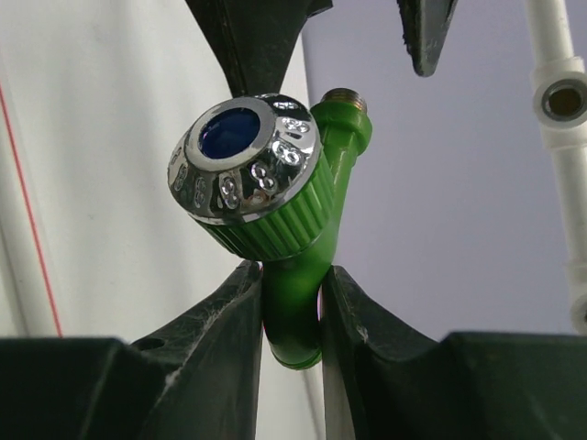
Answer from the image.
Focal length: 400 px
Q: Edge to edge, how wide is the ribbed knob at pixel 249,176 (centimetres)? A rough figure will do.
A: Roughly 4 centimeters.
